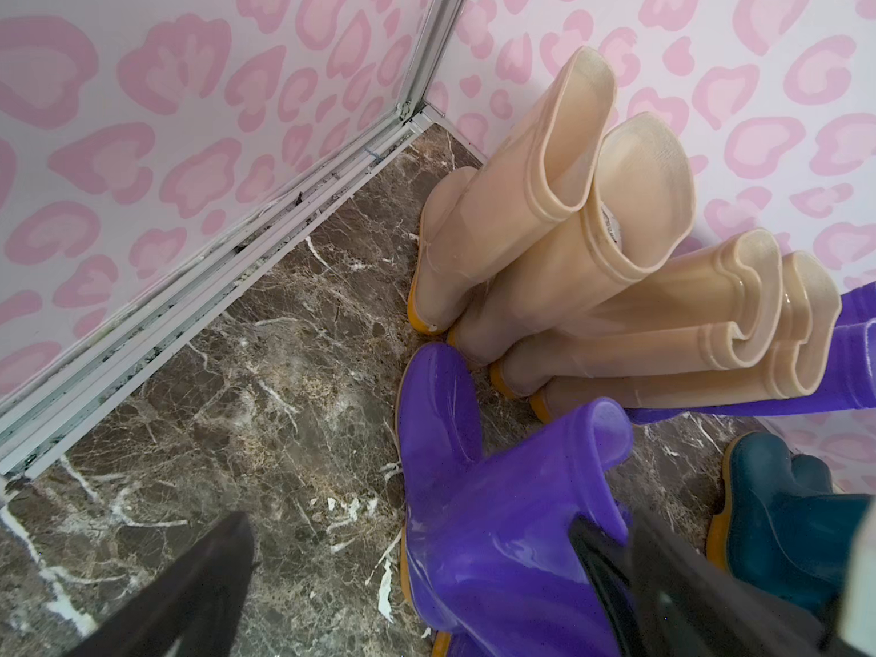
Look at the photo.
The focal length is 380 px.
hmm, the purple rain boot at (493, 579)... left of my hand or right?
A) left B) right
B
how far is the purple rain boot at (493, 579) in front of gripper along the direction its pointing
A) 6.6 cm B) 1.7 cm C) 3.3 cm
A
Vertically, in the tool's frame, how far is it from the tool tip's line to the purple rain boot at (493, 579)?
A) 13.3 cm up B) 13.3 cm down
B
